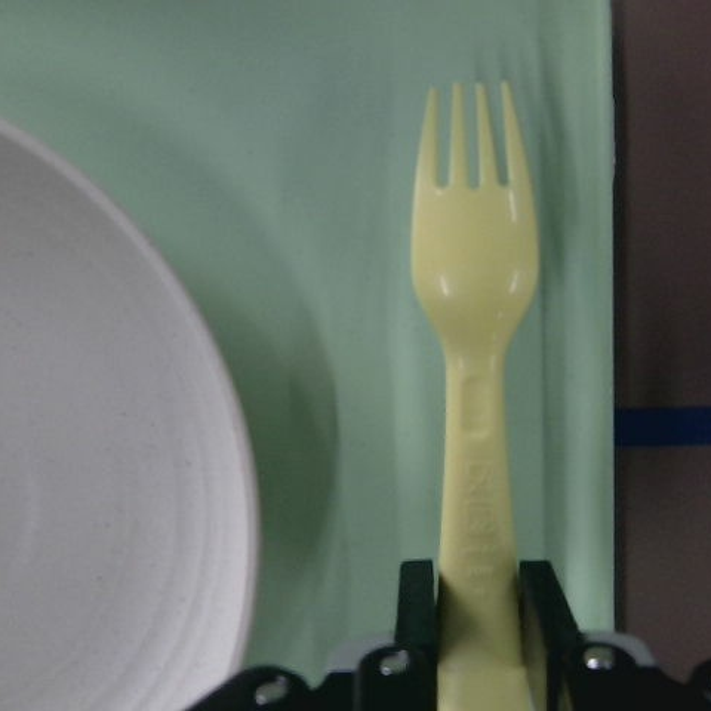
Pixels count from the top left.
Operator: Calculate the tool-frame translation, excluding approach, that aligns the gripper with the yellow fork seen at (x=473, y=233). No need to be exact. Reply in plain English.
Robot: The gripper should go 1 mm left and 86 mm up.
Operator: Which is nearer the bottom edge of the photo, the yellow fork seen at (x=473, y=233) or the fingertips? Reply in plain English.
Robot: The fingertips are nearer the bottom of the photo than the yellow fork seen at (x=473, y=233).
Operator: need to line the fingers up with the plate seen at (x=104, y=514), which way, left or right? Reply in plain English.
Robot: Left, that's it.
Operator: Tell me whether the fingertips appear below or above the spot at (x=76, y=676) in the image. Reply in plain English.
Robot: The fingertips appear above the spot at (x=76, y=676) in the image.
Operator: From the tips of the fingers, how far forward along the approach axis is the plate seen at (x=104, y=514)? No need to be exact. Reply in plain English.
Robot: About 19 mm, forward only.
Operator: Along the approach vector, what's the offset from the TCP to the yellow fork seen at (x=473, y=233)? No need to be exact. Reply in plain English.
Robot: About 11 mm along the axis.
